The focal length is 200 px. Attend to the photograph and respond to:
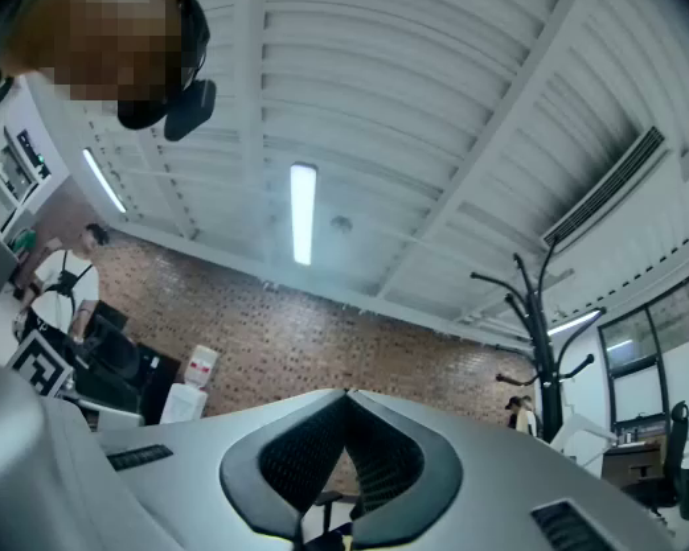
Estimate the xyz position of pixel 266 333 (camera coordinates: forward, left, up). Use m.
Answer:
(2.850, 1.181, -0.872)

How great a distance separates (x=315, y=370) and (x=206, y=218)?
126.36 inches

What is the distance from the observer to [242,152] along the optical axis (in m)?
1.823

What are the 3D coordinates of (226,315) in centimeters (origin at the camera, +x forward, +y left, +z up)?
(286.4, 185.4, -60.6)

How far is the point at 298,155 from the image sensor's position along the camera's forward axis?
79.14 inches

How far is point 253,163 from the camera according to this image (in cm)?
196.3

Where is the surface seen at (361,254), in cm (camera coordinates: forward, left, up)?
(312.6, -26.6, 33.0)

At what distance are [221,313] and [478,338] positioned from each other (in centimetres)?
479.4

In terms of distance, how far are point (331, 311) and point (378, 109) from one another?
2.761m

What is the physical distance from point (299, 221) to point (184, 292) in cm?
255.6

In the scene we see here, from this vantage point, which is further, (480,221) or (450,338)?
(450,338)

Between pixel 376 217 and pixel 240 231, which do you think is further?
pixel 240 231

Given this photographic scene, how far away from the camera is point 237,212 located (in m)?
2.911

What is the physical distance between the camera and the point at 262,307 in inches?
120.55

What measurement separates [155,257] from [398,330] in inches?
192.97

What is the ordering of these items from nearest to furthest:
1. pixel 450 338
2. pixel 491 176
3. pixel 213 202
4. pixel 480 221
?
pixel 491 176 < pixel 480 221 < pixel 213 202 < pixel 450 338

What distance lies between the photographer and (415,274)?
10.435 ft

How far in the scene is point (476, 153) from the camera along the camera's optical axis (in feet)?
4.699

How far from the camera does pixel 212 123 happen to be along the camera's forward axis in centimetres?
173.7

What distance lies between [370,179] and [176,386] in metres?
3.226

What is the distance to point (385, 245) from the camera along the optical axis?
283.8 centimetres

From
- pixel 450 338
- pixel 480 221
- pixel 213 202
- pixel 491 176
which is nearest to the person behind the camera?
pixel 491 176

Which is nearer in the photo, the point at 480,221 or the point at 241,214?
the point at 480,221
